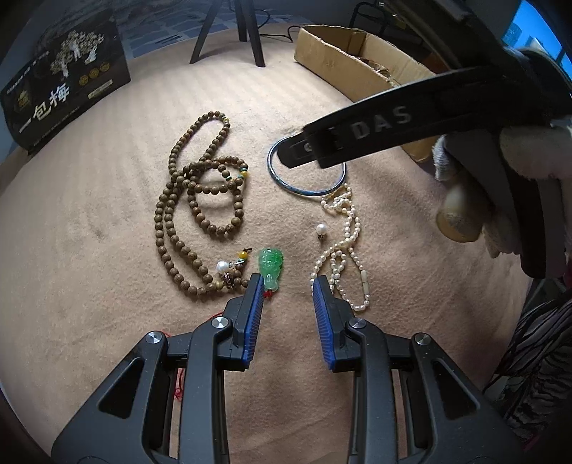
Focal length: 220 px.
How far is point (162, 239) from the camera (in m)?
0.144
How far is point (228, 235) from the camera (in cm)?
15.6
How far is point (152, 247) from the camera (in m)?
0.145
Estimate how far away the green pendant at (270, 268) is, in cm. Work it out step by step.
Actual span: about 2.9 cm
Edge pixels: (270, 248), (270, 291)
Span in the image = 291 - 248 = 43 px
Distance from the camera = focal length * actual span / span in the image = 220 * 2.9 / 43 = 14.8 cm
